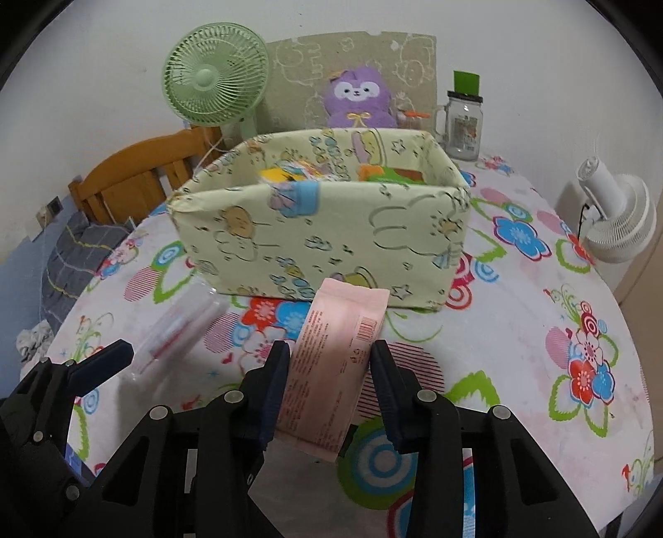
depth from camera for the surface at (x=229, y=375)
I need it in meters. That's 0.160 meters.
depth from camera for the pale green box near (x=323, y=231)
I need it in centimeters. 14.1 centimeters or so.
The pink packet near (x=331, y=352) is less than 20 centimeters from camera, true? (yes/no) Yes
